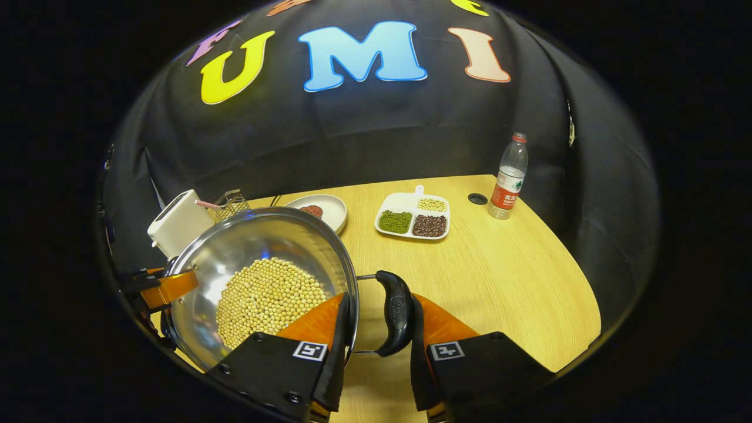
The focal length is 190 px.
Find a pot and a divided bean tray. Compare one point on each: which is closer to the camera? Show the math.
Pot: at (258, 241), depth: about 22.6 cm
Divided bean tray: at (414, 214), depth: about 41.7 cm
Compare the depths: 22.6 < 41.7
Answer: pot
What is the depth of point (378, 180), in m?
0.61
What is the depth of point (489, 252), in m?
0.32
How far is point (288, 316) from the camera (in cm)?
16.0
